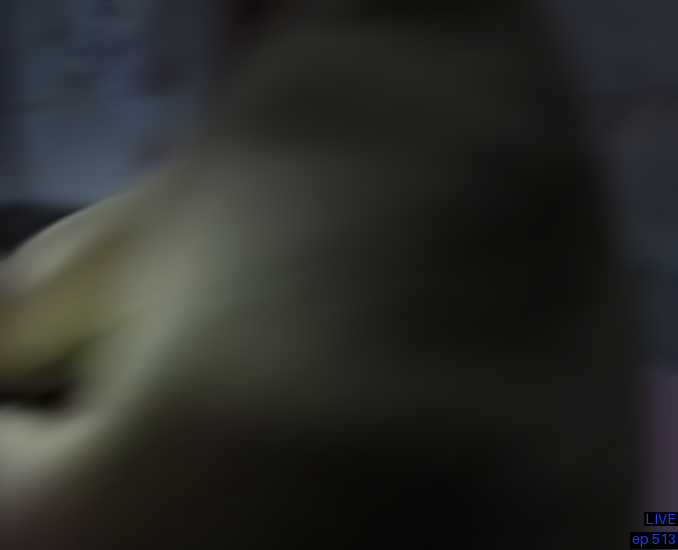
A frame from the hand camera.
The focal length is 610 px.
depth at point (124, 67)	6.2 feet
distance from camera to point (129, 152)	6.5 feet
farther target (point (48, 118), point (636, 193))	point (48, 118)
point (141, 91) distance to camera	6.4 feet
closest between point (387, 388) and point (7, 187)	point (387, 388)
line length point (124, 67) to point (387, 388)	6.9 feet
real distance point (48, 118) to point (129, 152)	1.0 feet
